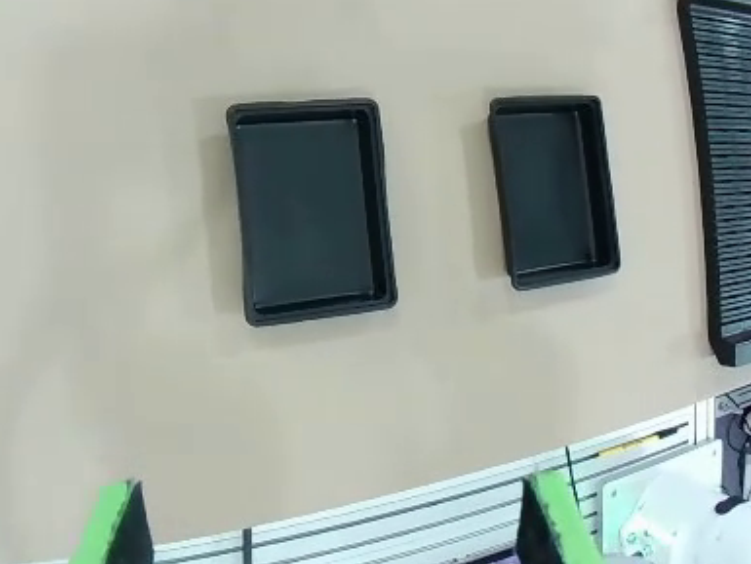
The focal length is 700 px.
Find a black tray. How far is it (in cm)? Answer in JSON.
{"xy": [309, 174], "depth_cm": 63.2}
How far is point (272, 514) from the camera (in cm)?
63.7
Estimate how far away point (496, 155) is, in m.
0.669
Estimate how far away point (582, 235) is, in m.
0.724
